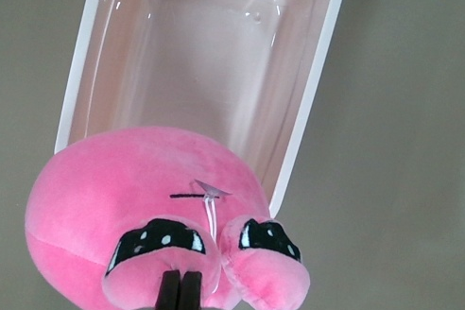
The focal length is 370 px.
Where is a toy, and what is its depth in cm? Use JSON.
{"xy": [131, 204], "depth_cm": 20.3}
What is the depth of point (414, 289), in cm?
54.9
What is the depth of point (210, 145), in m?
0.228
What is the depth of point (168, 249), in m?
0.162
